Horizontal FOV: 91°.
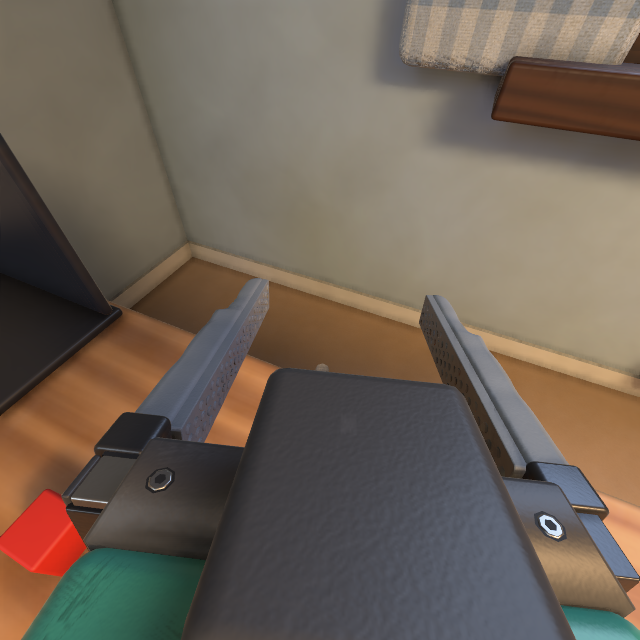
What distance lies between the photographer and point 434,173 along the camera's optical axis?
3.249 feet

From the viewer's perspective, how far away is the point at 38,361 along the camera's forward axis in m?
0.352

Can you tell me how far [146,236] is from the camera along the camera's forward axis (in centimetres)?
143.4

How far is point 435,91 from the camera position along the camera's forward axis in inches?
33.62

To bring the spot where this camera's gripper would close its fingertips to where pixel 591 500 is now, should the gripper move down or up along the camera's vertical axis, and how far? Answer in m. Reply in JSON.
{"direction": "down", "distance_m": 0.048}

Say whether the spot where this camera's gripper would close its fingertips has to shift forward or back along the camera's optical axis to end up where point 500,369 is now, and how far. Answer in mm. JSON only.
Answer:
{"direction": "back", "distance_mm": 59}

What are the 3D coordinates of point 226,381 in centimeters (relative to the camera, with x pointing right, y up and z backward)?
(-3.3, -2.1, -11.0)

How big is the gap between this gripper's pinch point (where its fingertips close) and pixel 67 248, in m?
0.326

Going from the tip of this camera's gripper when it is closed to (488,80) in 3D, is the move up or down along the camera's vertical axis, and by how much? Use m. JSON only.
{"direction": "up", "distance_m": 0.595}

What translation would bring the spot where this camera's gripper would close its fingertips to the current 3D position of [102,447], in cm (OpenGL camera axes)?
(-6.1, -3.8, 9.9)

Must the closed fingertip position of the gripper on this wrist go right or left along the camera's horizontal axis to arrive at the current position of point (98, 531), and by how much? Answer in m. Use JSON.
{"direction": "left", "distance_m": 0.047}

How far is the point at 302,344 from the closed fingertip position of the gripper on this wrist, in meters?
1.180

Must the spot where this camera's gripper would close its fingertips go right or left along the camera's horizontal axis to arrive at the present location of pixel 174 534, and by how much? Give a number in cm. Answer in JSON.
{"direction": "left", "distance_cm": 3.6}

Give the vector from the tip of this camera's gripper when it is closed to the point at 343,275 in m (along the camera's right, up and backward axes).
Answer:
(0.092, 0.190, -1.250)

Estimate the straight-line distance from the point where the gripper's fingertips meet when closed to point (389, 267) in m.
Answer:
1.174

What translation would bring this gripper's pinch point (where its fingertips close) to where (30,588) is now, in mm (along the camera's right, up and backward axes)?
(-226, -208, -65)

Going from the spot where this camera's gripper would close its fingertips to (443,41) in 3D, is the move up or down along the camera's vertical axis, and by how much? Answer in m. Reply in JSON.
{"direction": "up", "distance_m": 0.591}

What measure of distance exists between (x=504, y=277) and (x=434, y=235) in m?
0.292

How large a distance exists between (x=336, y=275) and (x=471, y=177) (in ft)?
2.147

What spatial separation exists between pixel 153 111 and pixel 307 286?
932mm
